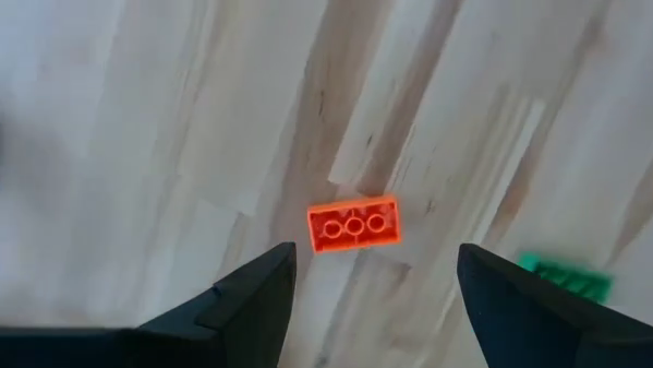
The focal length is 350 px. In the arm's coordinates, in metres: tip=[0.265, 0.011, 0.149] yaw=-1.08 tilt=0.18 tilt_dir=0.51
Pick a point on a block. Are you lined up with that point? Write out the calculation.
Block: pixel (352, 224)
Where the gripper would land: (365, 188)
Offset right in the image ~ -0.010 m
Offset up in the image ~ -0.024 m
Image right, in the arm's axes = (cos(yaw), sin(yaw)) = (cos(-1.08), sin(-1.08)) = (0.471, -0.882)
Image up, in the arm's axes = (-sin(yaw), cos(yaw)) = (0.882, 0.471)
Move = offset right * image right + offset up * image up = -0.010 * (0.471, -0.882) + (-0.024) * (0.882, 0.471) = (-0.026, -0.002) m
Target = tip + move = (0.265, 0.011) + (-0.026, -0.002) = (0.239, 0.009) m
Length of the move = sqrt((-0.026)**2 + (-0.002)**2) = 0.026 m
Lined up (within 0.02 m)? 0.026 >= 0.02, so no
